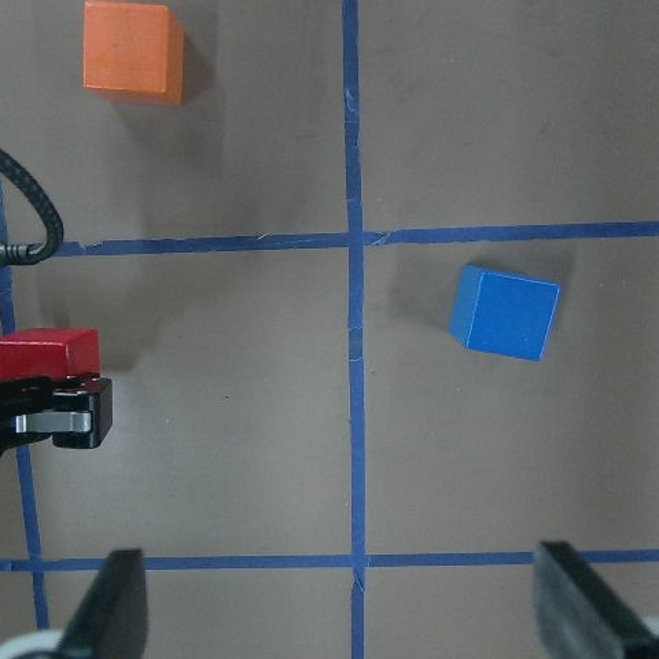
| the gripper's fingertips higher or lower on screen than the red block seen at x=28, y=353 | lower |
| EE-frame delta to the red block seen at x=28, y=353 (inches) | 5.8 left / 1.0 up / 6.8 forward |
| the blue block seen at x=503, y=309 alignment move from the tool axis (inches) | 4.7 right / 1.7 up |
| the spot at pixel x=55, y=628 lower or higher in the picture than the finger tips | lower |
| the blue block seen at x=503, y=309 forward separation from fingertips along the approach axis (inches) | 9.3 |
